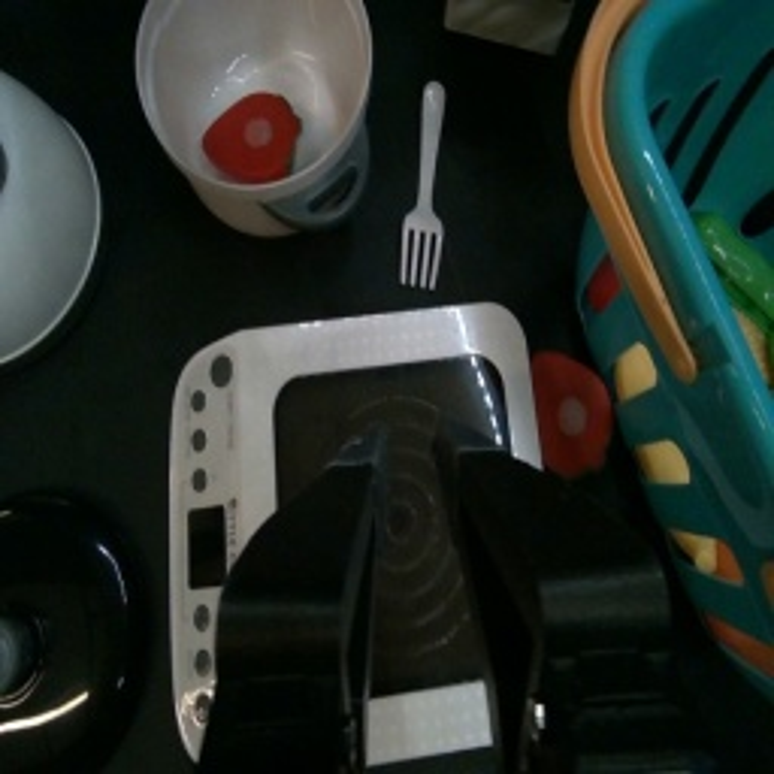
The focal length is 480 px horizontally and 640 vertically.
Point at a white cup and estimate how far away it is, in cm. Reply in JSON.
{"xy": [188, 61], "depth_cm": 26.5}
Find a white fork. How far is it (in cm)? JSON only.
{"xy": [427, 182], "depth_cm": 28.8}
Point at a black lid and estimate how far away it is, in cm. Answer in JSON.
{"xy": [43, 621], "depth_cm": 21.0}
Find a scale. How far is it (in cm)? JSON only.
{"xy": [303, 379], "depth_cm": 23.9}
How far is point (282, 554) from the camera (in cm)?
8.1
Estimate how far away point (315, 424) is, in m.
0.235
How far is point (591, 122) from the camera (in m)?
0.166
